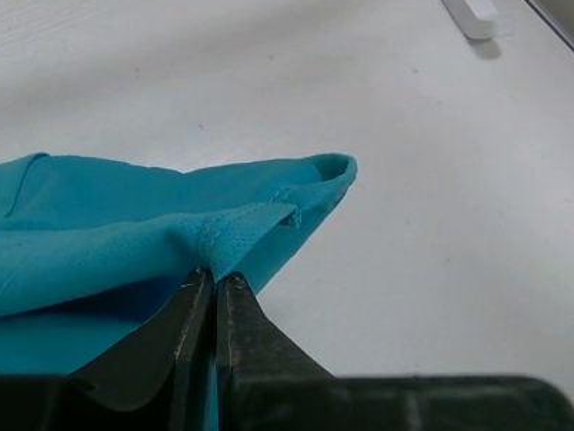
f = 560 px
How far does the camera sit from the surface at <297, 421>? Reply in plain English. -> That's 3.2 centimetres.
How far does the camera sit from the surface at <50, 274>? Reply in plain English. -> That's 19.6 centimetres.
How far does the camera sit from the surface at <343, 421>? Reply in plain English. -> That's 3.3 centimetres.
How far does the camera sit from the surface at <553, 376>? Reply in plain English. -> That's 38.6 centimetres.
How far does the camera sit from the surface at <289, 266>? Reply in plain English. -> That's 34.9 centimetres.
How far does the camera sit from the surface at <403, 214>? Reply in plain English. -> That's 39.8 centimetres.
